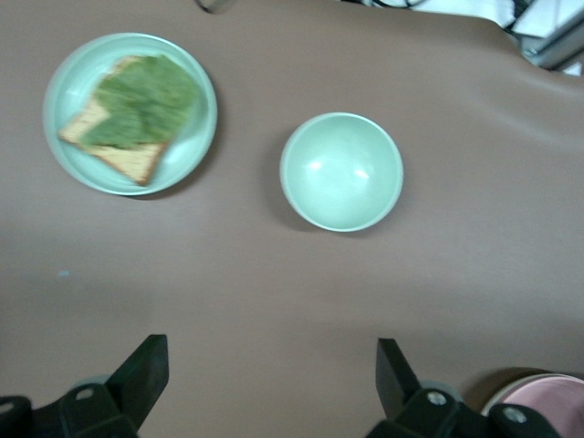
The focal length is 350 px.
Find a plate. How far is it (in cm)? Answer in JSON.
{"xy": [79, 73], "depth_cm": 43.0}
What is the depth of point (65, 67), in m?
0.424
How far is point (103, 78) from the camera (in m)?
0.423
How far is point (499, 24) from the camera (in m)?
0.463
